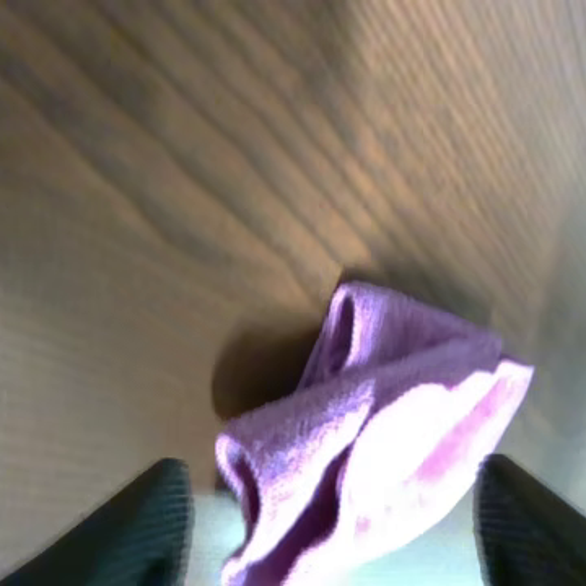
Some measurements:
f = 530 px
Query: Tell me the sideways offset of the purple cloth at (349, 463) relative to the end effector. (in mm)
Result: Right 10 mm
Query: By how much should the gripper move forward to bring its tips level with the purple cloth at (349, 463) in mm?
Result: 80 mm
